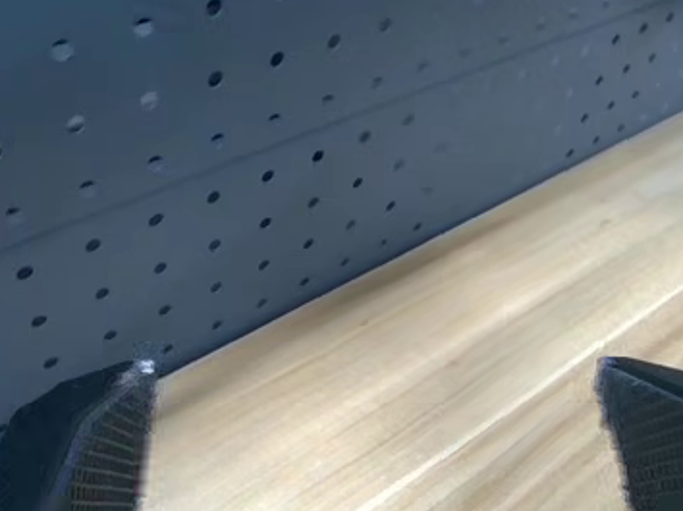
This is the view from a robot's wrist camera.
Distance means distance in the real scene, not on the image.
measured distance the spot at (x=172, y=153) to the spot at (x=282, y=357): 11.6cm.
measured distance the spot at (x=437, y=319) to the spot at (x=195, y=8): 18.7cm.
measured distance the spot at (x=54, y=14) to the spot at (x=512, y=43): 20.2cm.
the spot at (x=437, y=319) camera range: 35.4cm.
